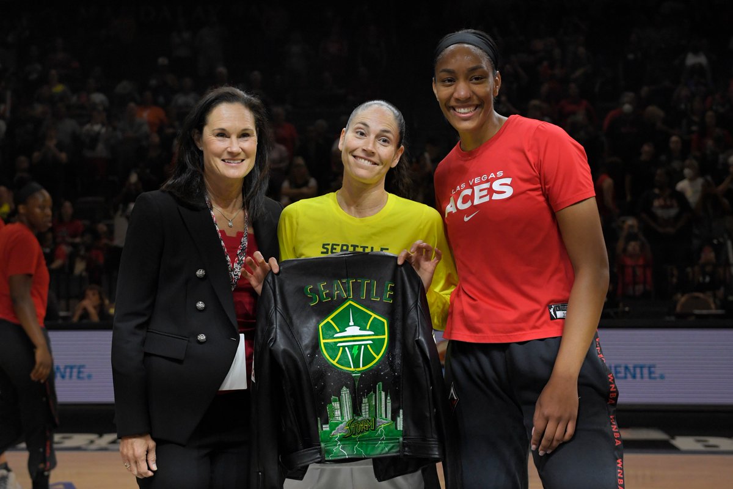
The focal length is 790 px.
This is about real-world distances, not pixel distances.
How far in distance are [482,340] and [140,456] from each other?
109cm

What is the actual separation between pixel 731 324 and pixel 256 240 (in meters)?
5.45

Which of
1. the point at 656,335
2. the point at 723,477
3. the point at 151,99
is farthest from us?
the point at 151,99

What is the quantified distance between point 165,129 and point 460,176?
31.6 ft

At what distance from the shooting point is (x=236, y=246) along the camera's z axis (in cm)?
264

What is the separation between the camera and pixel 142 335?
2453mm

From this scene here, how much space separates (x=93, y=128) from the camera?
11.8 meters

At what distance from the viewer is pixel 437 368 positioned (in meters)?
2.37

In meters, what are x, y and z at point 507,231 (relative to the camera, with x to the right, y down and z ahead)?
(0.42, -0.04, 2.35)

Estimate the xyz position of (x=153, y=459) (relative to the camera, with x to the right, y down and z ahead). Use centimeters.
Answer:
(-65, 66, 243)

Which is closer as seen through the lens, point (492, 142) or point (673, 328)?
point (492, 142)

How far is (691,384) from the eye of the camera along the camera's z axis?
678cm

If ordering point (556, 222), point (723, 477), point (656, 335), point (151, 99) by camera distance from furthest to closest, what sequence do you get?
point (151, 99)
point (656, 335)
point (723, 477)
point (556, 222)

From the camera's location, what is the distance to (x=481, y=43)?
8.09 ft

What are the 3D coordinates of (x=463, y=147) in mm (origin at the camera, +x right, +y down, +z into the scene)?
(314, -314, 2570)

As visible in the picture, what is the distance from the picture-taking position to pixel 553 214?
2332 mm

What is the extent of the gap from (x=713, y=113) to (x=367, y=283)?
9.24 metres

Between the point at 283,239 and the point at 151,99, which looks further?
the point at 151,99

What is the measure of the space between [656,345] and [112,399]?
15.7 feet

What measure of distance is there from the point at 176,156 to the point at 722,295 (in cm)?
646

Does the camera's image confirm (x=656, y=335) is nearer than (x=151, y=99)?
Yes

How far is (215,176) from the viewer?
2.67 meters

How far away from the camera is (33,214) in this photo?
617 cm
